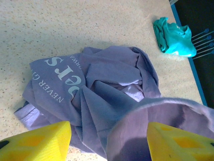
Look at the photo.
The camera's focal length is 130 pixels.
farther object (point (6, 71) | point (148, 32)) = point (148, 32)
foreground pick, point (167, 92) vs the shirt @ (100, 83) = shirt @ (100, 83)
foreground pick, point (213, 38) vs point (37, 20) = point (37, 20)
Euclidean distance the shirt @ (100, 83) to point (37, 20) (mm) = 215
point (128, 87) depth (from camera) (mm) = 315
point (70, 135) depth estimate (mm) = 95
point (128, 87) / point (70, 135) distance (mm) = 234
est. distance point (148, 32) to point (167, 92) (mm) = 253
